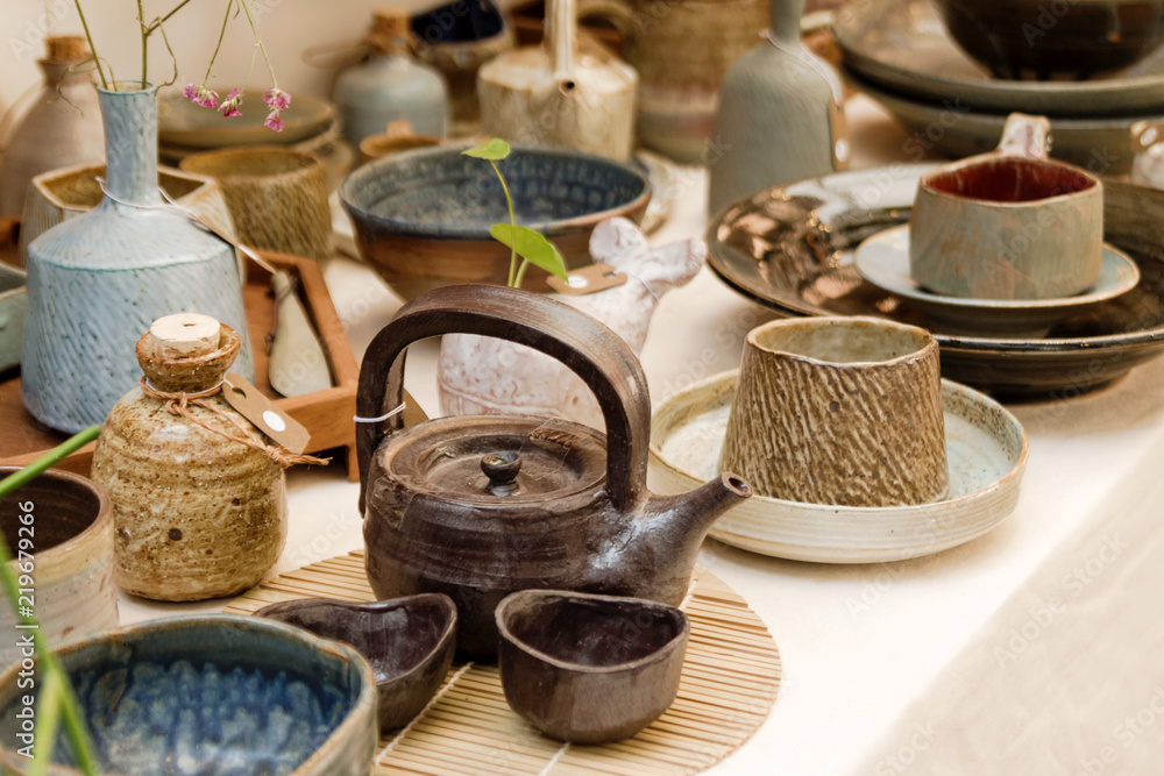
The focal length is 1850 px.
- relative depth pixel (435, 254) wrt the glazed ceramic saucer at (846, 528): 0.20 m
- relative depth pixel (1112, 2) wrt the ceramic teapot at (520, 474): 0.56 m
- relative depth the wide ceramic bowl at (468, 199) wrt pixel (207, 348): 0.43 m
- camera depth of pixel (816, 589): 0.98 m
- the stoneware bottle with neck at (119, 278) z-depth: 0.99 m
- distance the ceramic teapot at (520, 474) to the wide ceramic bowl at (468, 199): 0.47 m
